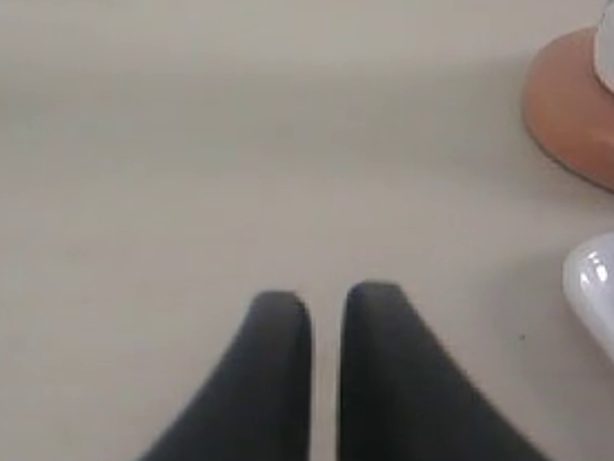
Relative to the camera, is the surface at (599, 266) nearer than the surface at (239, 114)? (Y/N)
Y
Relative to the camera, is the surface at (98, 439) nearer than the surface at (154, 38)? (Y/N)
Y
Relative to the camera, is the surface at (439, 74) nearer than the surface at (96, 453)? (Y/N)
N
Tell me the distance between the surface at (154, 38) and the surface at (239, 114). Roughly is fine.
Approximately 3 inches
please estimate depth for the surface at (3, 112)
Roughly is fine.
Approximately 19 inches
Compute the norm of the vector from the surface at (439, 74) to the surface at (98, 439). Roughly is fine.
Approximately 10 inches
